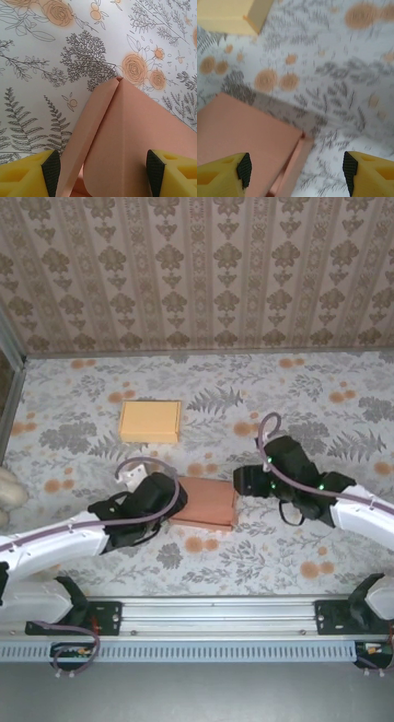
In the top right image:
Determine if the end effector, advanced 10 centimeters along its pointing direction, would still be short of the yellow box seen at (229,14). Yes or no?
yes
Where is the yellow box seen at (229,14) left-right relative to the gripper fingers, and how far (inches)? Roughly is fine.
4 inches left
